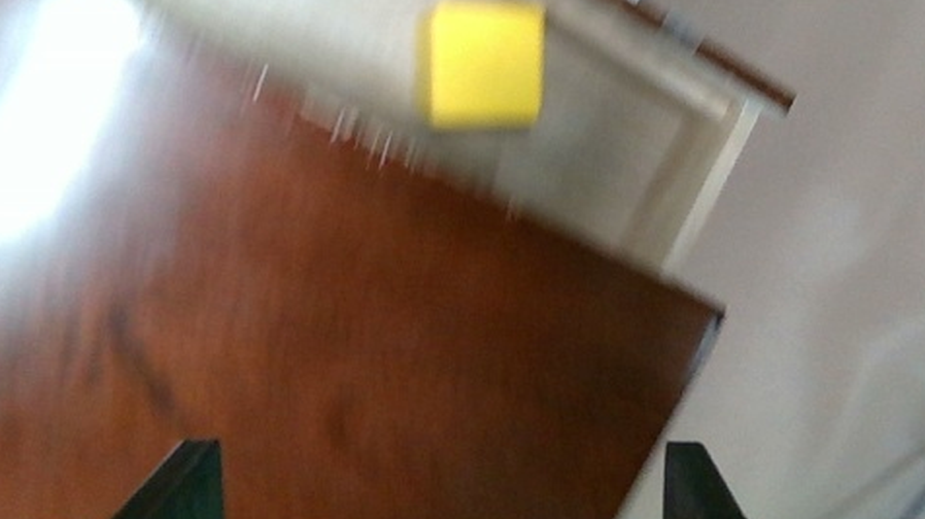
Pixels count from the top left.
The yellow block — how far ahead of the fingertips along the approach axis? Roughly is fine.

21cm

Which horizontal and vertical shift centers the end effector on the yellow block? Roughly is fine.

Right 0cm, then up 9cm

